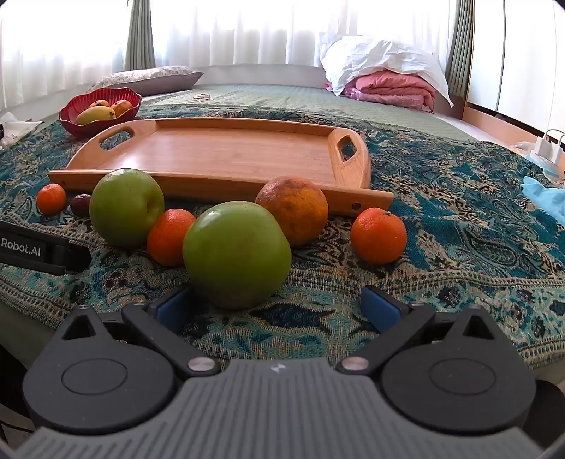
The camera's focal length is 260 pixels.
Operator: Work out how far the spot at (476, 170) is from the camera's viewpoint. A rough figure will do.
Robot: It's 14 in away.
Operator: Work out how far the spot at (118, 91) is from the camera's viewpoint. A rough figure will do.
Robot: It's 22 in away.
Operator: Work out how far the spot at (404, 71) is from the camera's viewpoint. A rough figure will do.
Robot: It's 44 in away.
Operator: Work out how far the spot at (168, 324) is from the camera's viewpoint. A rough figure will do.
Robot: It's 4 in away.
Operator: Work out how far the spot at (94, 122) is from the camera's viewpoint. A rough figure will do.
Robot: It's 17 in away.
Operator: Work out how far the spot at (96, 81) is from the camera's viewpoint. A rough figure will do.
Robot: It's 45 in away.
